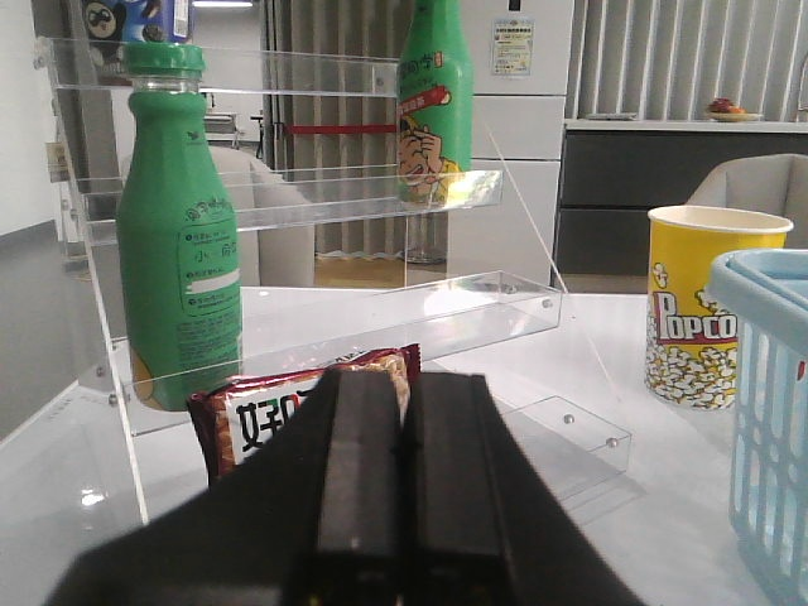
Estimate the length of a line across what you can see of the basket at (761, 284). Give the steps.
Real size ≈ 20.2 cm
Opposite edges: (758, 249), (758, 578)
Size in pixels = 578 - 249 = 329 px
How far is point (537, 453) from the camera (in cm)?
51.6
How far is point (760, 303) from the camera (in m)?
0.318
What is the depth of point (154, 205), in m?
0.338
